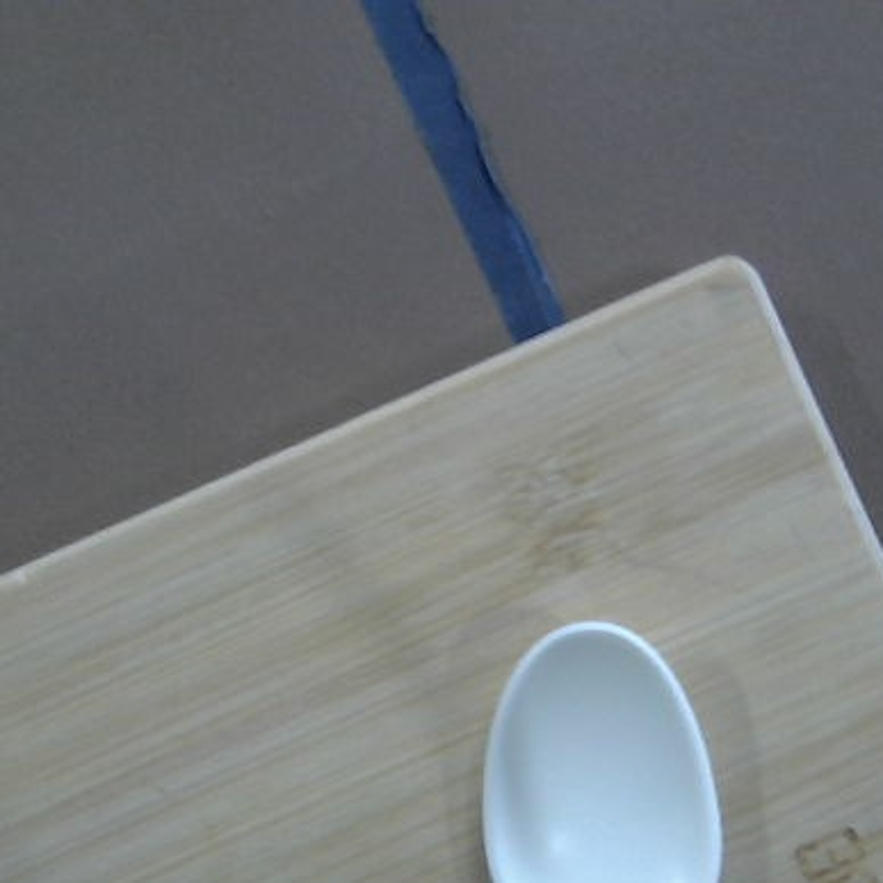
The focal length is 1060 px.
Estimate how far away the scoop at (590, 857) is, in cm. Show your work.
Physical size: about 3.5 cm
Edges: (487, 857), (722, 857)
Size in the image = 722 - 487 = 235 px
Depth = focal length * physical size / size in the image = 1060 * 3.5 / 235 = 15.8 cm
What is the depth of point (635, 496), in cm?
16.8
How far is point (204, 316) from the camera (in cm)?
18.2
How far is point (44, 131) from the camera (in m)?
0.181
